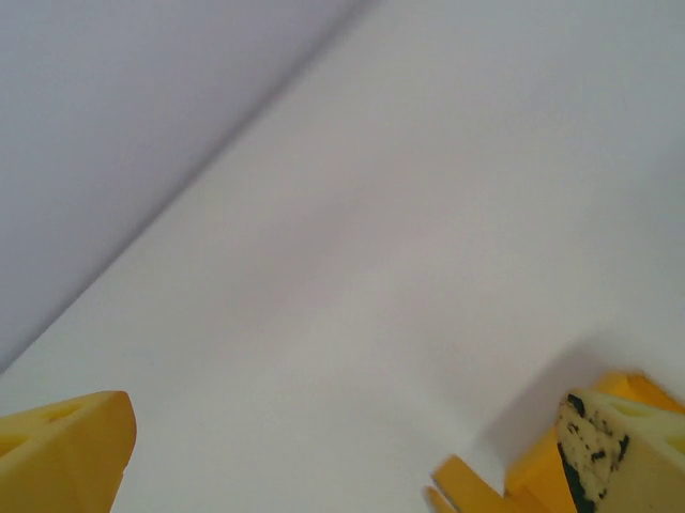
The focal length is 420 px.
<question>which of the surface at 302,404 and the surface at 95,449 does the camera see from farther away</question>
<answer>surface at 302,404</answer>
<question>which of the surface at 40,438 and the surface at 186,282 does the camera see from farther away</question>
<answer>surface at 186,282</answer>
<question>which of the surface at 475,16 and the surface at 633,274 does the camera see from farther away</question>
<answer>surface at 475,16</answer>
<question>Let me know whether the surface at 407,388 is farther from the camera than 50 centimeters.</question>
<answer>No</answer>
